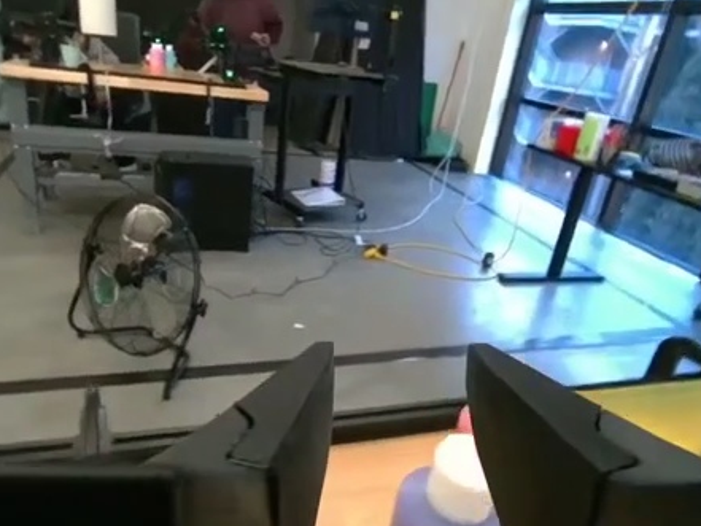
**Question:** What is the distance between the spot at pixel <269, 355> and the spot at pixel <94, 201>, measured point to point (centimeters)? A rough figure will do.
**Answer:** 181 centimeters

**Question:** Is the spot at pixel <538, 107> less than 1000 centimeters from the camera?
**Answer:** yes

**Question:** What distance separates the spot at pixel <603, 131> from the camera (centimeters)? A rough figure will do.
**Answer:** 241 centimeters

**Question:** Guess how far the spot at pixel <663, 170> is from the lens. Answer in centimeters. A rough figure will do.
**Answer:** 228 centimeters

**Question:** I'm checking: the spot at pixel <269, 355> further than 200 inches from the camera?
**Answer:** no

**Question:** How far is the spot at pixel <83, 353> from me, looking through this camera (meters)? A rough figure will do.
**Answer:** 1.84 meters

